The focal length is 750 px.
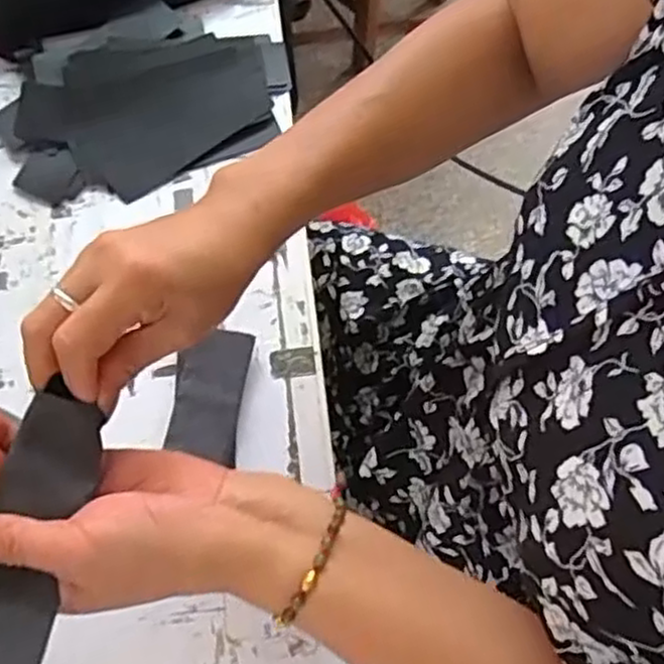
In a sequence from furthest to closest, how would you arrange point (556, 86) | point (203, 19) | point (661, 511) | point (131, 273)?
point (203, 19) > point (556, 86) > point (131, 273) > point (661, 511)

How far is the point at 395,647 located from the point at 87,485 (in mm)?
158

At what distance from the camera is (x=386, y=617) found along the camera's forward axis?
0.338 metres

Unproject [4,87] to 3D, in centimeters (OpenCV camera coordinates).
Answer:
(-28.7, -21.4, 64.5)

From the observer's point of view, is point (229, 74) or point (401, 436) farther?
point (229, 74)

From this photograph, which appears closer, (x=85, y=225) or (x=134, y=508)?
(x=134, y=508)

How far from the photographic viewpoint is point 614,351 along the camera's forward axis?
28.2 cm

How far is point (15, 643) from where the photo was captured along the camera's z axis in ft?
1.047

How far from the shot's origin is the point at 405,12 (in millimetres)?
1780

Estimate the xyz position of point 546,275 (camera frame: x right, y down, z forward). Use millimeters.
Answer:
(91, -24, 323)

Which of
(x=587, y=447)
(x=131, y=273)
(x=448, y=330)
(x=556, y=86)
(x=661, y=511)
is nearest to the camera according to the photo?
(x=661, y=511)

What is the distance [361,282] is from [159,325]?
34.3cm

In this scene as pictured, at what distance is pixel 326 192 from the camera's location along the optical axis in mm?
408

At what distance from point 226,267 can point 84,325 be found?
7.5 cm

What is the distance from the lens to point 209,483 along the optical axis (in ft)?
1.144

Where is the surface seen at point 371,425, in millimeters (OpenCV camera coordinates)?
(34, 82, 654)

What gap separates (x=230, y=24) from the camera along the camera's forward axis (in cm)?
67.5

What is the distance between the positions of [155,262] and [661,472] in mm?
219

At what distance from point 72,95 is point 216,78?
0.121 meters

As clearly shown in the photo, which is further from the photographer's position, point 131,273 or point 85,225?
point 85,225

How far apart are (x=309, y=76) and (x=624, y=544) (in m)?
1.509

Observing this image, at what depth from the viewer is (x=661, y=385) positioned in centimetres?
26.1

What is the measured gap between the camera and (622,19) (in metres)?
0.431
